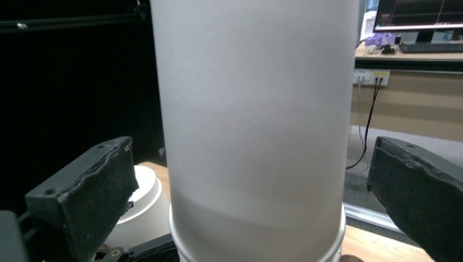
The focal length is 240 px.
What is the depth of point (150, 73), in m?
1.371
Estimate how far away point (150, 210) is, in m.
0.176
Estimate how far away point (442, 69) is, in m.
0.837
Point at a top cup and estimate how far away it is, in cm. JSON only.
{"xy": [253, 119], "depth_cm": 6.6}
